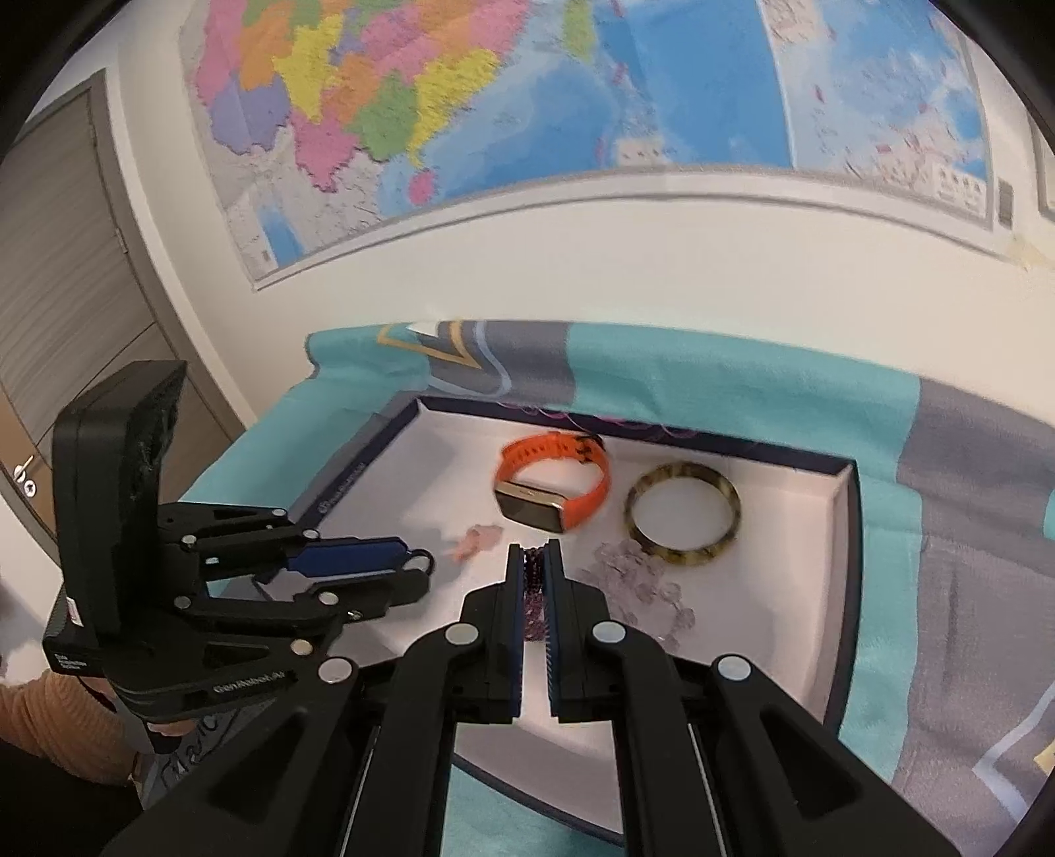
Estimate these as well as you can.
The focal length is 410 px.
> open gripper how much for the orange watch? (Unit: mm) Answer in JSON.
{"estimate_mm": 66}
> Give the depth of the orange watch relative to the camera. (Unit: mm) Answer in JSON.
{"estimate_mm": 207}
